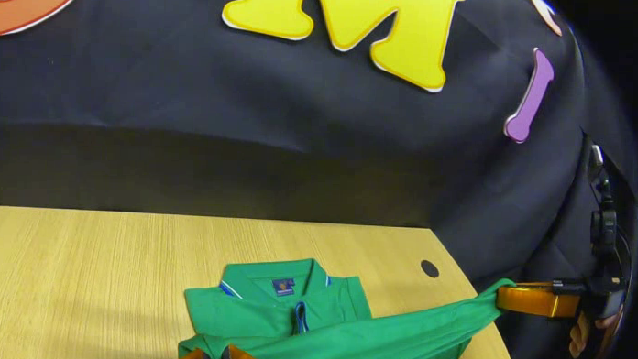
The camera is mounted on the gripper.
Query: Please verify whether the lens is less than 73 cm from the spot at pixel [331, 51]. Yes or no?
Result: Yes.
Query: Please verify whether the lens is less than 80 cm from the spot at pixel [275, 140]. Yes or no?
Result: Yes.
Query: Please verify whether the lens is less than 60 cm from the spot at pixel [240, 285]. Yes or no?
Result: Yes.
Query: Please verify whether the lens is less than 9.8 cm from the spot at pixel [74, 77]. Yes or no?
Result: No.
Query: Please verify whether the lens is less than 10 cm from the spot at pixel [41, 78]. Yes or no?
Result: No.
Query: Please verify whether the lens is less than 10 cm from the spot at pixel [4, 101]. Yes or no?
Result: No.
